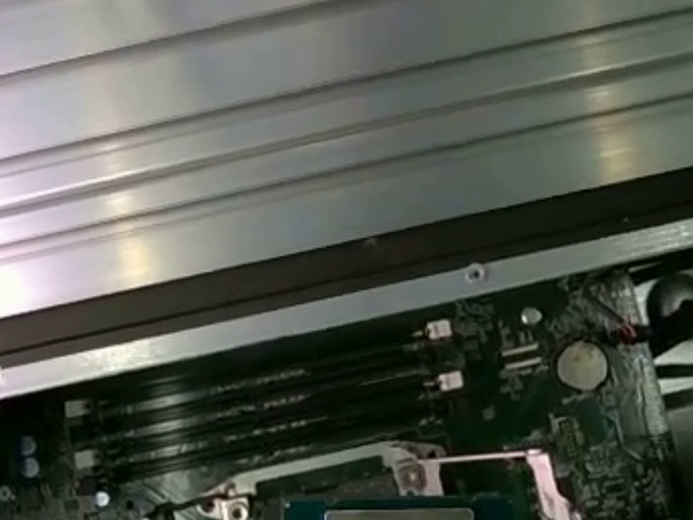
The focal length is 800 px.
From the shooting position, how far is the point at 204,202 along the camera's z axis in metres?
0.368

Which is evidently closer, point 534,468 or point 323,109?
point 534,468

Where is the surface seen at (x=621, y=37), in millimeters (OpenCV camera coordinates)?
(128, -104, 370)

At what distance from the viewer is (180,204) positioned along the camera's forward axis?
36.8 cm

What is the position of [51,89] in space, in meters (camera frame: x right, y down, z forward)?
(-0.140, -0.081, 0.376)

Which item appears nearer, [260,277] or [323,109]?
[260,277]

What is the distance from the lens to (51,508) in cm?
32.7

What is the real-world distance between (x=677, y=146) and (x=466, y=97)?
3.91 inches

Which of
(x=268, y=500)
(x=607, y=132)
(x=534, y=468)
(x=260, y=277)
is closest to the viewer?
(x=260, y=277)

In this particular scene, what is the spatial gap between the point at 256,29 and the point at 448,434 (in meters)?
0.205

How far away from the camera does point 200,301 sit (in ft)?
0.607

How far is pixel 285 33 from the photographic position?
375 millimetres

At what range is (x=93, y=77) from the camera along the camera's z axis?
1.233 ft

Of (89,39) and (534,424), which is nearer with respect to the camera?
(534,424)

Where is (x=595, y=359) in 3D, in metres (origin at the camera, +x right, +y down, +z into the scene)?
(0.100, 0.040, 0.322)

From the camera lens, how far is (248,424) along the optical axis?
1.073 ft

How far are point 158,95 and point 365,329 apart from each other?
0.493 feet

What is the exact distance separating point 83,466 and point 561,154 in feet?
0.806

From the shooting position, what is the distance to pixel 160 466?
0.326 meters

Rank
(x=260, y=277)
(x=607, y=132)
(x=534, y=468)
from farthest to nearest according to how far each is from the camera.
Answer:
(x=607, y=132)
(x=534, y=468)
(x=260, y=277)

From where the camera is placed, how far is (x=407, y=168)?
14.47 inches

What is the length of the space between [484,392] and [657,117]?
0.501 ft

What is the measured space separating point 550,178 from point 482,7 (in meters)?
0.087
